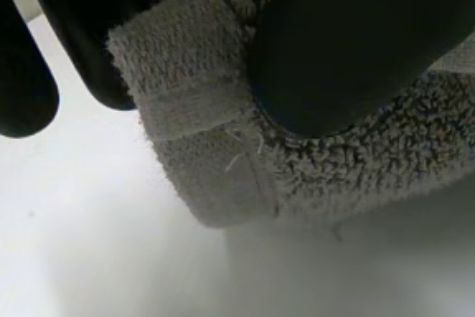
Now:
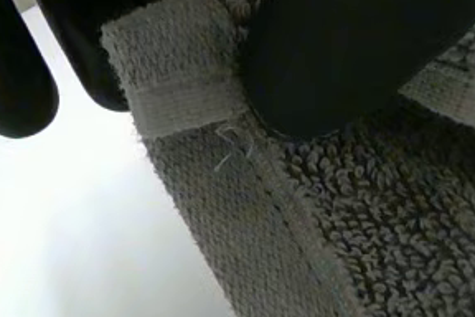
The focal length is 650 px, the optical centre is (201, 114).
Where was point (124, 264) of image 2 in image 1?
out of view
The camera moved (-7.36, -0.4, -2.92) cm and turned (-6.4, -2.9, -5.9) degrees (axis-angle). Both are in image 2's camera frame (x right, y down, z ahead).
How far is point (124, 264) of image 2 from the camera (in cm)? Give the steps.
Match in image 1: out of view, so can't triangulate
Estimated depth ≈ 28.7 cm
